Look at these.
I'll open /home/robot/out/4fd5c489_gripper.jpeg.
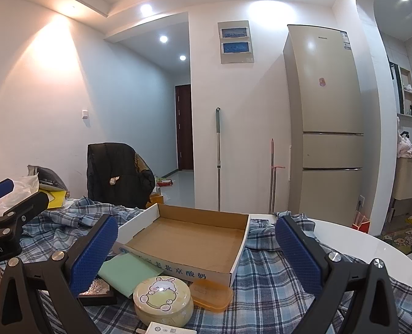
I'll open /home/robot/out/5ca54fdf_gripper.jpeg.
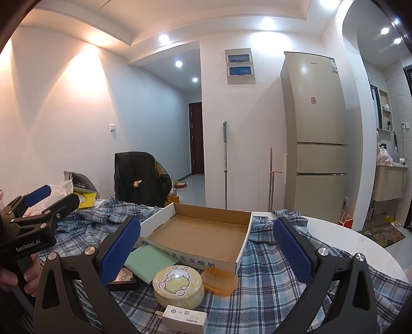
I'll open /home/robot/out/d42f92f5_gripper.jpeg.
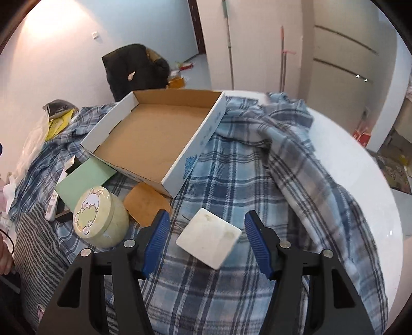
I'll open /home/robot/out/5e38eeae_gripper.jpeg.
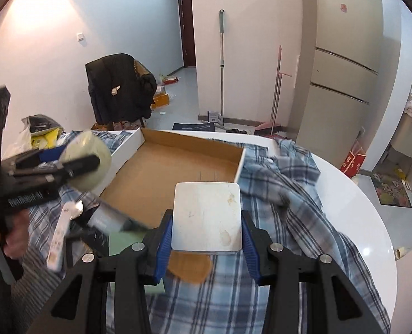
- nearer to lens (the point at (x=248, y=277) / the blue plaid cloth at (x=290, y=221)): The point at (x=248, y=277).
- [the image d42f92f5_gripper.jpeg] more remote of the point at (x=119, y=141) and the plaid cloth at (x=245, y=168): The point at (x=119, y=141).
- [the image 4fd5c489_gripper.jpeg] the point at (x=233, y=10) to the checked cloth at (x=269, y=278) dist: 2.20 m.
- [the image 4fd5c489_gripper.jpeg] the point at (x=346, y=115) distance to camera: 1.00 m.
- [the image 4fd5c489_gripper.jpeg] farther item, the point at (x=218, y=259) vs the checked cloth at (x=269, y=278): The point at (x=218, y=259).
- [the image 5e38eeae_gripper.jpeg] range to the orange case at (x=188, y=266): 0.19 m.
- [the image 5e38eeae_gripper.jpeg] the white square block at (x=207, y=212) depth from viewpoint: 0.11 m.
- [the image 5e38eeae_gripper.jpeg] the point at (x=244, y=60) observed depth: 1.28 m.
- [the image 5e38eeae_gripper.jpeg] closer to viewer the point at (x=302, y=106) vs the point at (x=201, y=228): The point at (x=201, y=228).
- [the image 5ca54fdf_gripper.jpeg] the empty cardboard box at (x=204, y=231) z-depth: 0.38 m.
